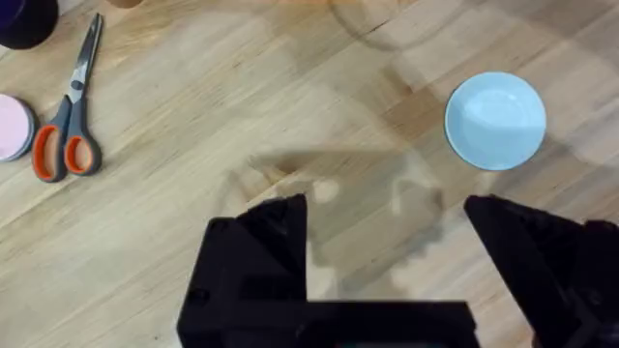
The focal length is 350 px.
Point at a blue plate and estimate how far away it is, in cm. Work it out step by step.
Location: (495, 112)
Endpoints: (445, 120), (545, 120)
Span in pixels = 545 − 445 = 100 px
Physical span ≈ 11.4 cm
Distance = focal length × physical span ÷ span in pixels = 350 × 11.4 ÷ 100 = 39.9 cm
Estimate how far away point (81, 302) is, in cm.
42.0
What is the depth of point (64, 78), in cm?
43.1
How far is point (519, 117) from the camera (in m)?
0.409
